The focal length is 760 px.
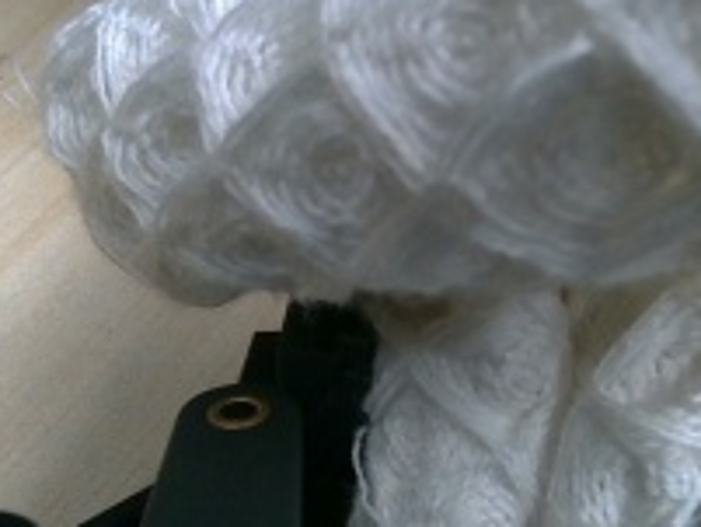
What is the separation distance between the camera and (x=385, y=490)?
0.072 m

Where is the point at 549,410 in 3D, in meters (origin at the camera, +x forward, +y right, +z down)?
(0.067, 0.018, 0.013)

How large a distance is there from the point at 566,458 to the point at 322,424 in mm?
23

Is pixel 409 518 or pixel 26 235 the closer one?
pixel 409 518

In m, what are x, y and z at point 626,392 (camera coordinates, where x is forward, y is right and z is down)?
(0.062, 0.023, 0.011)

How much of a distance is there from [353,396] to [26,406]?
7.9 cm

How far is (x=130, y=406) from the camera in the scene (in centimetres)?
13.3

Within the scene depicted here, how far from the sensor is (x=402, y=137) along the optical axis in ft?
0.169

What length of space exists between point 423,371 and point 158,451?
75mm

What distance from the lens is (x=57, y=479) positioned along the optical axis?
0.127 m

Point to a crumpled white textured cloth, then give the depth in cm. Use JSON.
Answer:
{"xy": [556, 137], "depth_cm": 4.9}

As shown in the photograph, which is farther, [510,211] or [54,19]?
[54,19]

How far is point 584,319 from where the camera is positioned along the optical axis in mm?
67

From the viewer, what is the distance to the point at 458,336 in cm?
6.8

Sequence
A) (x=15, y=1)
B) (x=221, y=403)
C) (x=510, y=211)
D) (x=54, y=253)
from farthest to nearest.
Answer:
1. (x=15, y=1)
2. (x=54, y=253)
3. (x=221, y=403)
4. (x=510, y=211)

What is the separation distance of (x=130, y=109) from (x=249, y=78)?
1.0 cm

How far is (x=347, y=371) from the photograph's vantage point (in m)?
0.074

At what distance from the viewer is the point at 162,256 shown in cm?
6.4
